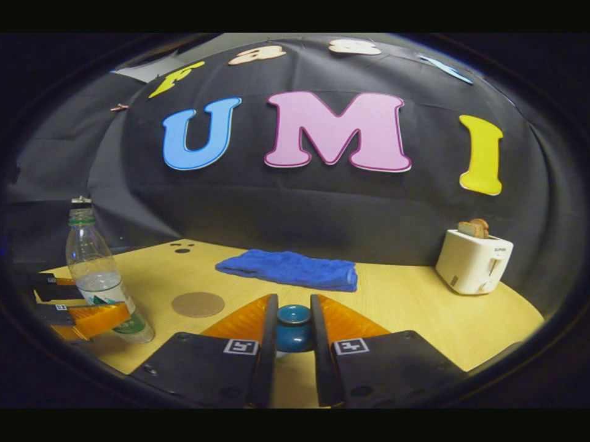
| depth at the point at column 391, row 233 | 44.6 centimeters |
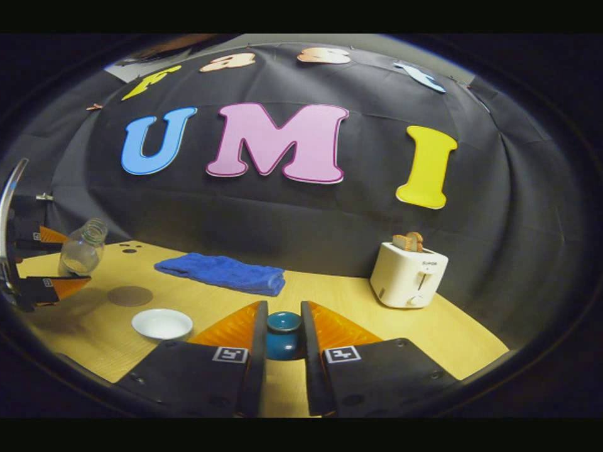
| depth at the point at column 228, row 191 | 48.3 centimeters |
